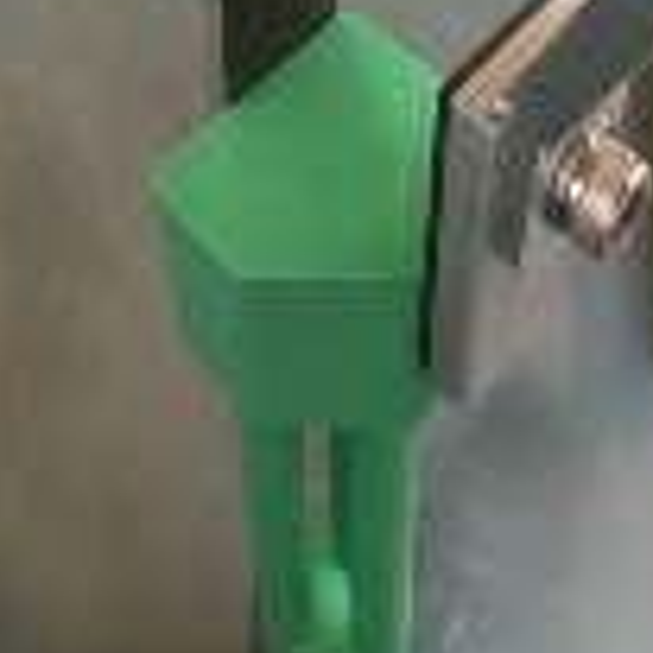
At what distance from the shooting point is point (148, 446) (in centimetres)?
25.0

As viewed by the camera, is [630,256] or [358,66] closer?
[358,66]

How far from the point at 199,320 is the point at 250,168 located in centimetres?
2.0

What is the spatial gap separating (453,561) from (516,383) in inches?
1.99

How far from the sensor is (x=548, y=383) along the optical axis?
0.990ft

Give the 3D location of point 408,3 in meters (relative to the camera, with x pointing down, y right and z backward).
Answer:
(-0.092, 0.031, -0.383)

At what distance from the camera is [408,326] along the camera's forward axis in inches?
5.35

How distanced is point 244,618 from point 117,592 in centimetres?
4.0

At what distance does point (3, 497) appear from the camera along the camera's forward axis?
21.6 cm

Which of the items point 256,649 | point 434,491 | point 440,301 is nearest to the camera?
point 440,301

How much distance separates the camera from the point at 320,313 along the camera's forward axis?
13.6cm

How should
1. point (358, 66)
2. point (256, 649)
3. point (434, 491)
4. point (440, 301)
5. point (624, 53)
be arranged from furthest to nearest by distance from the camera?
point (434, 491) → point (256, 649) → point (358, 66) → point (440, 301) → point (624, 53)

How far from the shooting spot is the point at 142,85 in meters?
0.290

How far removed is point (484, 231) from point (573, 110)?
1.6cm

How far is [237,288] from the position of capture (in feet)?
0.440

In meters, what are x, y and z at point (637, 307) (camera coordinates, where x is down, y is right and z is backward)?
(-0.004, 0.099, -0.315)

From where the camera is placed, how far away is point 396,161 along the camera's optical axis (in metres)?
0.139

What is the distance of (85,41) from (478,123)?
19.3 centimetres

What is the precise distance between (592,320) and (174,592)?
150 millimetres

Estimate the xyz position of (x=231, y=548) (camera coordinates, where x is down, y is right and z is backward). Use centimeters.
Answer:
(4.4, -2.5, -25.9)

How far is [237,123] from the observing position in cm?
14.6

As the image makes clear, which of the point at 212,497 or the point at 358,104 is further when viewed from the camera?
the point at 212,497
